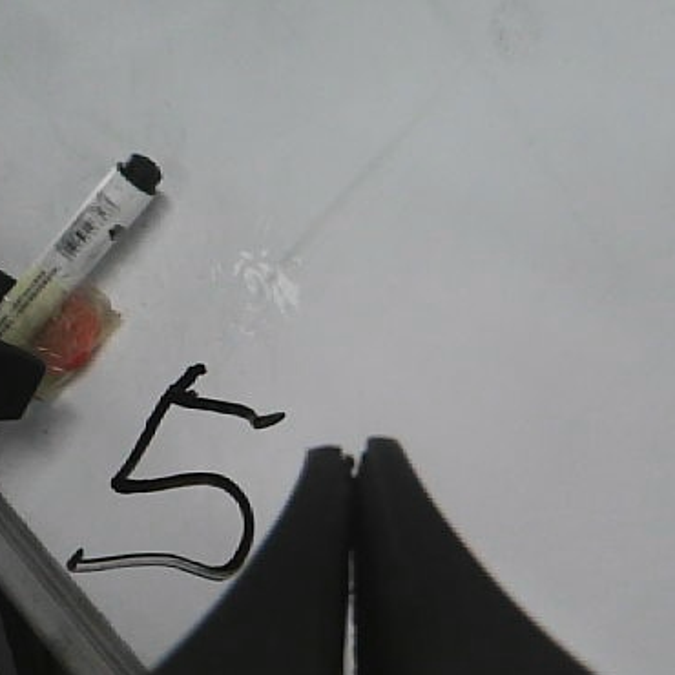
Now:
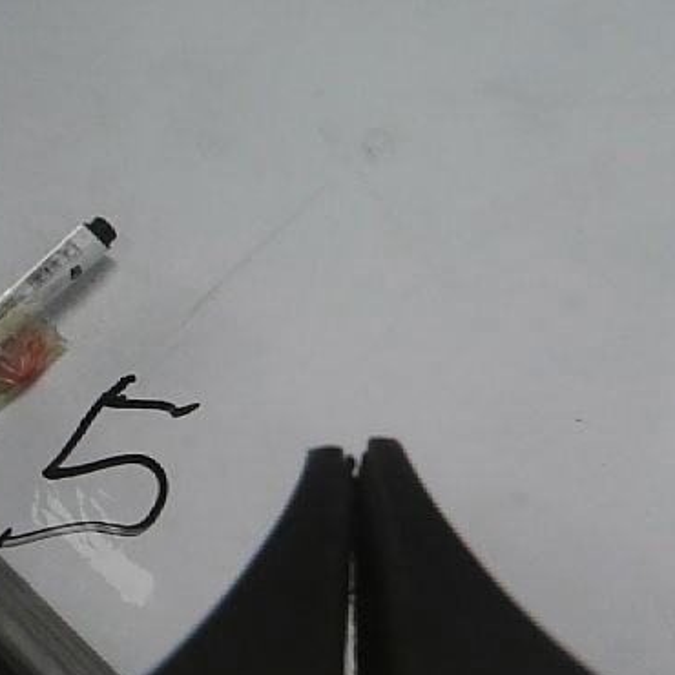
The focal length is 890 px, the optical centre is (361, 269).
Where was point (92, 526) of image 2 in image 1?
[171, 560]
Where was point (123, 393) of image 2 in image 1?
[192, 388]
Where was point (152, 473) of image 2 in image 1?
[234, 501]
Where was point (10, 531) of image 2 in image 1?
[81, 553]
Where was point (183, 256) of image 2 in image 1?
[252, 197]
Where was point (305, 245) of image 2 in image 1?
[411, 190]
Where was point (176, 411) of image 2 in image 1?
[257, 420]
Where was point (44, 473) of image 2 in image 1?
[112, 484]
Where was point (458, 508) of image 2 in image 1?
[630, 605]
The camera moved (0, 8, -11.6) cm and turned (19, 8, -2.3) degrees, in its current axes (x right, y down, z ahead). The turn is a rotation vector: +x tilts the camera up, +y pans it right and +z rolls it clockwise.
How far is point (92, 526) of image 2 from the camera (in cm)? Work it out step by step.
In image 1: (171, 560)
Lens distortion: small
Corrected for the turn = (171, 560) rotated by (-19, -8, 2.3) degrees = (-39, 955)
Disparity in y = 955 - 526 = 429 px
Pixels from centre = 955 - 269 = 686 px
Depth = (focal length · move down - pixels from centre · move ahead) / disparity = (890 · 8 - 686 · (-11.6)) / 429 = (7120 - (-7957.6)) / 429 = 15077.6 / 429 = 35.1 cm
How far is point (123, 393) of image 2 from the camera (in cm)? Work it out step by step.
In image 1: (192, 388)
Lens distortion: small
Corrected for the turn = (192, 388) rotated by (-19, -8, 2.3) degrees = (19, 716)
Disparity in y = 716 - 393 = 323 px
Pixels from centre = 716 - 269 = 447 px
Depth = (focal length · move down - pixels from centre · move ahead) / disparity = (890 · 8 - 447 · (-11.6)) / 323 = (7120 - (-5185.2)) / 323 = 12305.2 / 323 = 38.1 cm
